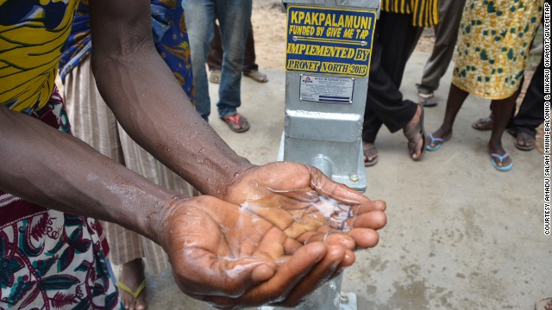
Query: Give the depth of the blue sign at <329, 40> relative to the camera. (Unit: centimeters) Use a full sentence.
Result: The blue sign at <329, 40> has a depth from the camera of 146.2 cm.
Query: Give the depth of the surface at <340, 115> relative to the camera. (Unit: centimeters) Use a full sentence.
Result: The surface at <340, 115> has a depth from the camera of 152.7 cm.
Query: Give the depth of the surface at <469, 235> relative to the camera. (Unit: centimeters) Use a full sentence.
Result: The surface at <469, 235> has a depth from the camera of 218.4 cm.
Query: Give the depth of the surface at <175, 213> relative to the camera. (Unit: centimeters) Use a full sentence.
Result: The surface at <175, 213> has a depth from the camera of 128.3 cm.
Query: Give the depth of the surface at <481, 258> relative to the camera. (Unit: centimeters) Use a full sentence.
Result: The surface at <481, 258> has a depth from the camera of 210.2 cm.
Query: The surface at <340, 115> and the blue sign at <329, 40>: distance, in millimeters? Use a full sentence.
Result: The direct distance between the surface at <340, 115> and the blue sign at <329, 40> works out to 189 mm.
